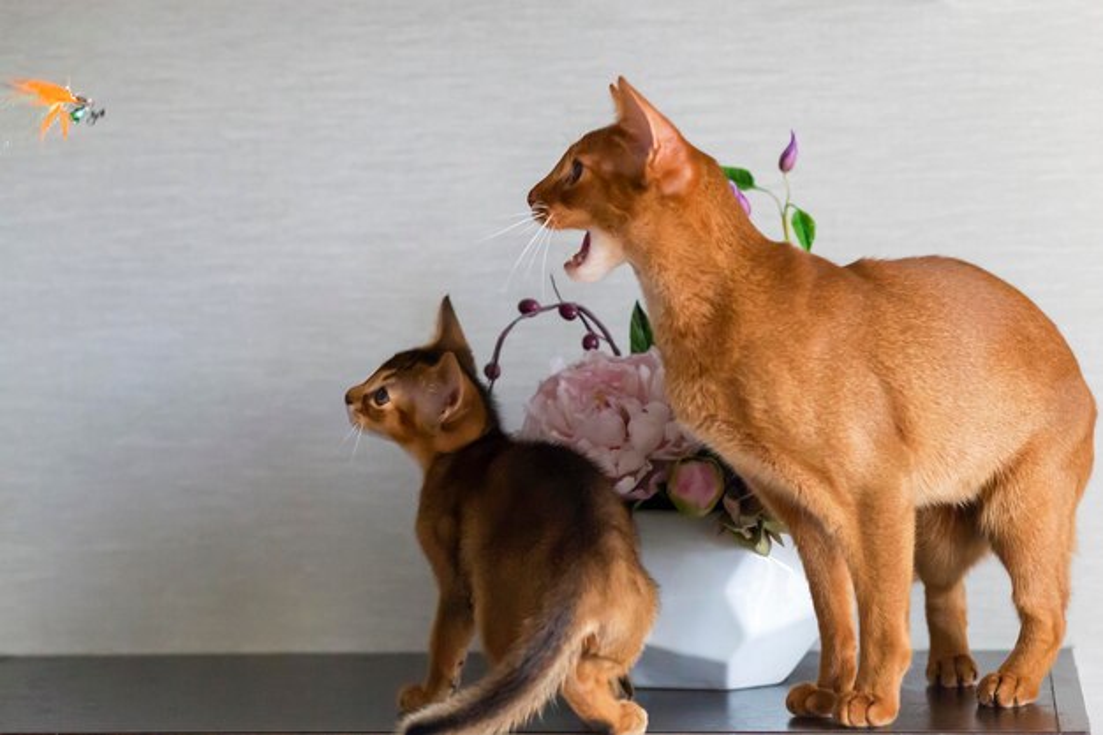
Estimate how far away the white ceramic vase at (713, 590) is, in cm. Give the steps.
Edge pixels: (648, 638), (817, 637)
Actual size ≈ 10.7 cm
Size in pixels = √((817 − 648)² + (638 − 637)²) = 169 px
Focal length ≈ 2810 px
Depth = focal length × actual size ÷ size in pixels = 2810 × 10.7 ÷ 169 = 177.9 cm
